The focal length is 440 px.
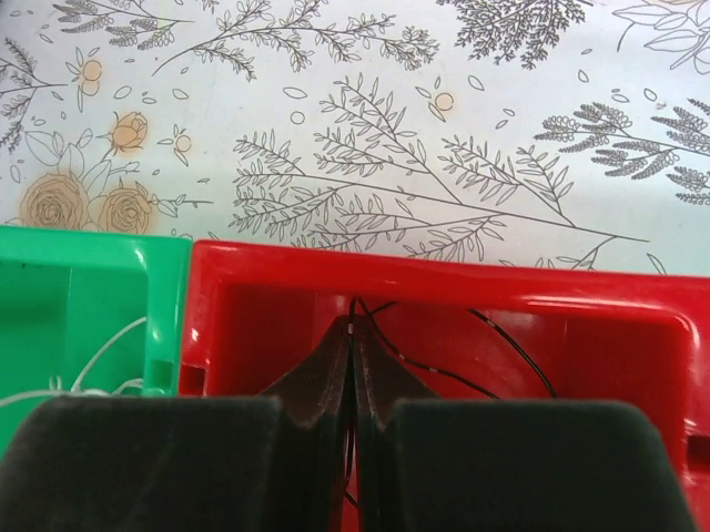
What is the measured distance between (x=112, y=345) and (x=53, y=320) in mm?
26

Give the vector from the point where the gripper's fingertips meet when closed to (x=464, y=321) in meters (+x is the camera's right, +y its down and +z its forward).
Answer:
(0.043, 0.001, 0.018)

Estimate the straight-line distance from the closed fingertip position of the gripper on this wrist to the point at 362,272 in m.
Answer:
0.05

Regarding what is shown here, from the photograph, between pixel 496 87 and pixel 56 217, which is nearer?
pixel 496 87

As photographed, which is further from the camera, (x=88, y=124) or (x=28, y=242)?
(x=88, y=124)

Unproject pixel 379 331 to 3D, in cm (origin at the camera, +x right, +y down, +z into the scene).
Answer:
(1.0, 2.4, 17.1)

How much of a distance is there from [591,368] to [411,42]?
0.14 m

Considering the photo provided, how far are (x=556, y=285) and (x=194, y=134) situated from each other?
0.17 metres

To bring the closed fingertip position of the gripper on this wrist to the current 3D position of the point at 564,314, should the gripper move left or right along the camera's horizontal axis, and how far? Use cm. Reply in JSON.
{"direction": "right", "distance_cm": 4.7}

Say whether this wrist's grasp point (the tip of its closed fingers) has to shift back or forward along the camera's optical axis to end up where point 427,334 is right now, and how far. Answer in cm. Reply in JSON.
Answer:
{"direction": "forward", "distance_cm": 2.1}

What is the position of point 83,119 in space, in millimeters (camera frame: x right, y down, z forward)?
(-132, -74, 209)

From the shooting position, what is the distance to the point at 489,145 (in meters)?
0.17

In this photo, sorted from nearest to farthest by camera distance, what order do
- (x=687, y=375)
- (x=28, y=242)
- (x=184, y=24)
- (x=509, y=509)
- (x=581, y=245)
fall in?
(x=509, y=509), (x=687, y=375), (x=28, y=242), (x=581, y=245), (x=184, y=24)

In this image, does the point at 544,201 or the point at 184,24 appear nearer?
the point at 544,201

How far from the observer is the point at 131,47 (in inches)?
8.08

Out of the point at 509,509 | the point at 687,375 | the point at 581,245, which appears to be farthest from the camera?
the point at 581,245

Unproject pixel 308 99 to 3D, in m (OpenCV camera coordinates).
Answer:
(-0.020, -0.074, 0.187)

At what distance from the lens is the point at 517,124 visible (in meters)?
0.17

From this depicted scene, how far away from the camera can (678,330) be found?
8.8cm

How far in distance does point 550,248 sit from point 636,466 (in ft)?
0.48

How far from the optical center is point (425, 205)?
176 mm

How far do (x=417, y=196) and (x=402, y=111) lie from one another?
3.6 cm

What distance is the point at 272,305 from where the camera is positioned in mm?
136

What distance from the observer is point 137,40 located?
0.20m

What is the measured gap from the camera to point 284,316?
0.15 m

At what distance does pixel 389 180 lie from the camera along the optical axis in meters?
0.18

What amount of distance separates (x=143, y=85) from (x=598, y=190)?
0.20 meters
